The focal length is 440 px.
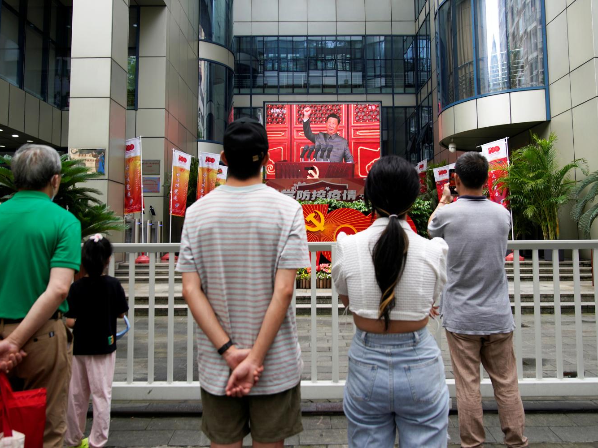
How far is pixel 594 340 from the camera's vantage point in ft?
21.0

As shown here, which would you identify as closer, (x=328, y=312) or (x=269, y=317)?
(x=269, y=317)

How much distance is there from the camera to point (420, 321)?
180 centimetres

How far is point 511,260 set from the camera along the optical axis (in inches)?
510

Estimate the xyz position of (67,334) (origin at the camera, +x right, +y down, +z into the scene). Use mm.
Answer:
(-1243, 595, 2325)

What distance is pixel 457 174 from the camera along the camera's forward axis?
9.22ft

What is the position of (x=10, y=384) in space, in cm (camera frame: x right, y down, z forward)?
(-135, 75, 201)

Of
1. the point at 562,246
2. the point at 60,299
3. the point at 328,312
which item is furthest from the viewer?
the point at 328,312

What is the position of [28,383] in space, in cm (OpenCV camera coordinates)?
(-131, 77, 209)

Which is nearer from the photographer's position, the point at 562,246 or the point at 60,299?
the point at 60,299

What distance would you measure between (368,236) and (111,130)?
1170 centimetres

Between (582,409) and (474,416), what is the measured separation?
5.09 feet

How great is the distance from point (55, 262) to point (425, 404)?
1.75 meters

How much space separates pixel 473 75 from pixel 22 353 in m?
17.8

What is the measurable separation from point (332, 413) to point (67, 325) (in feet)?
6.87

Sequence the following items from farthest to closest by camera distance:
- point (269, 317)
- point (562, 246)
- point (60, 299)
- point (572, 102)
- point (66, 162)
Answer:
point (572, 102)
point (66, 162)
point (562, 246)
point (60, 299)
point (269, 317)

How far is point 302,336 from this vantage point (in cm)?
674

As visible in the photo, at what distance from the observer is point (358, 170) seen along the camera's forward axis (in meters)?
27.4

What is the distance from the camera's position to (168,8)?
53.6ft

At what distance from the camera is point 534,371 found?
518cm

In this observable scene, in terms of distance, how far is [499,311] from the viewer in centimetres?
262

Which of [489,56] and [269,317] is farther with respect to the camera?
[489,56]

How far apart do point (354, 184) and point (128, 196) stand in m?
8.58
